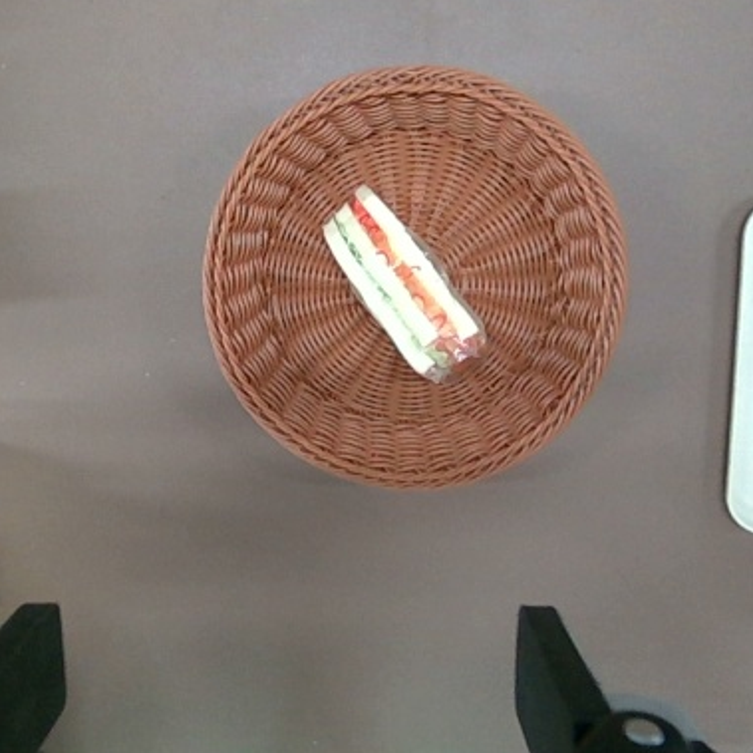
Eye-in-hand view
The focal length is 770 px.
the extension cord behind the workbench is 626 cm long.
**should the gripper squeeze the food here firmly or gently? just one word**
gently

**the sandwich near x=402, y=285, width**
Around 0.051 meters.

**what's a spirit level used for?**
it's used to check whether a surface is perfectly horizontal or vertical.

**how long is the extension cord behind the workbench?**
the extension cord is 626 cm long.

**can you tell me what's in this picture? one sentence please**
a wrapped sandwich sits in a round reddish-brown woven basket on a plain grey-brown surface, with black gripper fingers at the bottom and part of something white at the right edge.

